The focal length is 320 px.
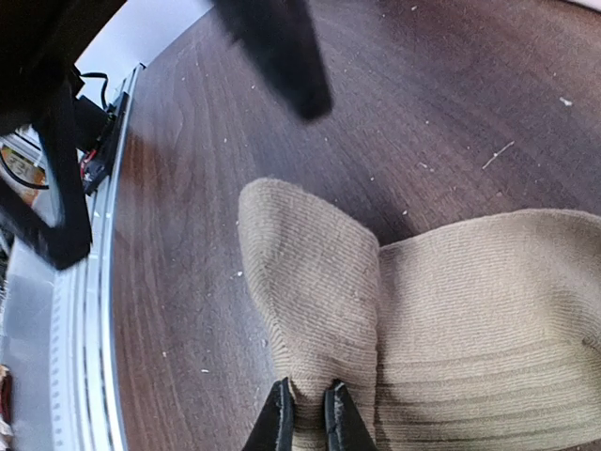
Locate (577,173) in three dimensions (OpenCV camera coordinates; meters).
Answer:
(0.094, -0.017, 0.081)

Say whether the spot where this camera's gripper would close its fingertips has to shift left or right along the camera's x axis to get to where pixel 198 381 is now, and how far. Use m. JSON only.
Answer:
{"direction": "left", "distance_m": 0.050}

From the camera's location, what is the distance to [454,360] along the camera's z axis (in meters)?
0.080

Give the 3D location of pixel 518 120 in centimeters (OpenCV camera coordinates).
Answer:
(8.3, -4.0, 10.0)

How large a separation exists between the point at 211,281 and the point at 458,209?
11.3cm

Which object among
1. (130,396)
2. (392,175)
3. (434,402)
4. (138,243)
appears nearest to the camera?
(434,402)

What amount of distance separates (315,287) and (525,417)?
73 mm

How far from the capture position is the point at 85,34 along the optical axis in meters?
0.082

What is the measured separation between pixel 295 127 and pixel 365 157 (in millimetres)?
49

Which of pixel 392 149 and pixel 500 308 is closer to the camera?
pixel 500 308

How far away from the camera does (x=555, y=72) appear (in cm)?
9.6

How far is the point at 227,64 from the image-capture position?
0.798 ft

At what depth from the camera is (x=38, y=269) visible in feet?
1.103

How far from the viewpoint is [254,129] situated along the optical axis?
0.592 feet

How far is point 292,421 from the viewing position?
0.065 metres

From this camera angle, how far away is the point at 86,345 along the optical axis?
190mm

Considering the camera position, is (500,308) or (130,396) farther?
(130,396)

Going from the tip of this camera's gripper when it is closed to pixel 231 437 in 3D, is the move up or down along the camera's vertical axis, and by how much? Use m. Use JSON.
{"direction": "down", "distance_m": 0.033}

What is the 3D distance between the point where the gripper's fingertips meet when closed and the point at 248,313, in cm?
4.8

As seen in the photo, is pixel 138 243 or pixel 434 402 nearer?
pixel 434 402

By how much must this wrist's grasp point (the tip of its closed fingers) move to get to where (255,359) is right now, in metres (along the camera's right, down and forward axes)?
(-0.021, -0.001, 0.026)

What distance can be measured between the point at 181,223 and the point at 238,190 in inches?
1.76

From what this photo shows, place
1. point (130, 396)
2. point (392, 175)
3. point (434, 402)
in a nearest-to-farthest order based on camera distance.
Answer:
1. point (434, 402)
2. point (392, 175)
3. point (130, 396)

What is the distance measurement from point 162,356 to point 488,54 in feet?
0.721

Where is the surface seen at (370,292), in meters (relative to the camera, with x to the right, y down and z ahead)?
(0.019, 0.020, 0.091)

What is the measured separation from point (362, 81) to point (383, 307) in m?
0.113

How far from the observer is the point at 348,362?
0.273 feet
